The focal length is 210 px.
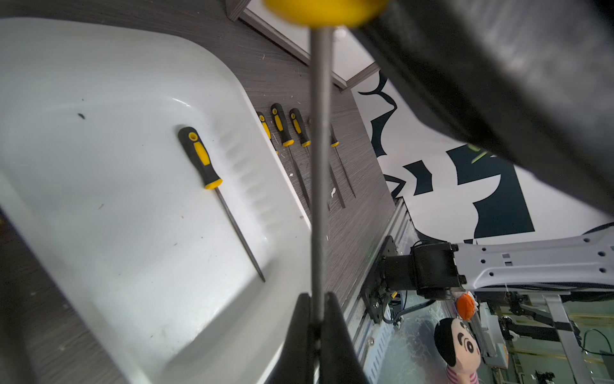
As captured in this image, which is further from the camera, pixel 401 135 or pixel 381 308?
pixel 401 135

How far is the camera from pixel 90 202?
0.151m

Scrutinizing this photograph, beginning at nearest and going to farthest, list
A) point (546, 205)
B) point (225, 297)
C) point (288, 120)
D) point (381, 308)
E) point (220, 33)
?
point (225, 297), point (220, 33), point (288, 120), point (381, 308), point (546, 205)

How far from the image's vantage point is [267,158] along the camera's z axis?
22.4 centimetres

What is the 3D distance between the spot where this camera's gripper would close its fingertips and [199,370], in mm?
139

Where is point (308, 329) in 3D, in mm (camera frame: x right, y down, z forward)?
(-1, 45, 71)

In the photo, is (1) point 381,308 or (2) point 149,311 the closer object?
(2) point 149,311

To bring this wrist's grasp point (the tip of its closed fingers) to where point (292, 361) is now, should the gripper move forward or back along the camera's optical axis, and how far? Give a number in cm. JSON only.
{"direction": "back", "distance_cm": 3.6}

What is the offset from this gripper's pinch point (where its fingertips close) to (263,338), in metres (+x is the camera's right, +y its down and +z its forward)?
(-0.041, 0.069, 0.083)

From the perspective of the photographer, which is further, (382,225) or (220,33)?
(382,225)

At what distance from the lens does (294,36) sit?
0.386m

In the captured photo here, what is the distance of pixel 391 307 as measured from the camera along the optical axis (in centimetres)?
45.3

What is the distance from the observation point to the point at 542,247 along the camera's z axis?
0.970 ft

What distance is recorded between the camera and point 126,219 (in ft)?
0.538

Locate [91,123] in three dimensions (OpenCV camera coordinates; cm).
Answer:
(-16.8, -4.4, 16.2)

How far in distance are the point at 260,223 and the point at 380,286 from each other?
0.995 feet

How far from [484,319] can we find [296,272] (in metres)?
1.320

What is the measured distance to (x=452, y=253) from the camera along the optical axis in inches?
14.40

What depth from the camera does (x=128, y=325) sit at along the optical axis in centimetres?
14.8

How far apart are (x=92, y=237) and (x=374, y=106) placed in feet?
2.263

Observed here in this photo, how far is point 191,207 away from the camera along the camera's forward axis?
20.4cm

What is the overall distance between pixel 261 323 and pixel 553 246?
38.7cm

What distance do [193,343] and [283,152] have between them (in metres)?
0.239

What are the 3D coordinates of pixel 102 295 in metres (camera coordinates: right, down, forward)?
(-0.140, 0.069, 0.143)

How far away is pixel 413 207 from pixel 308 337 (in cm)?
73.9

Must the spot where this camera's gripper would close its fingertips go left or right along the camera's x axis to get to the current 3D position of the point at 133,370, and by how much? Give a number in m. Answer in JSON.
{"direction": "left", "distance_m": 0.086}

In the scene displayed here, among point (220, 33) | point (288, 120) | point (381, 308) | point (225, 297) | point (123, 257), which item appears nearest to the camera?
point (123, 257)
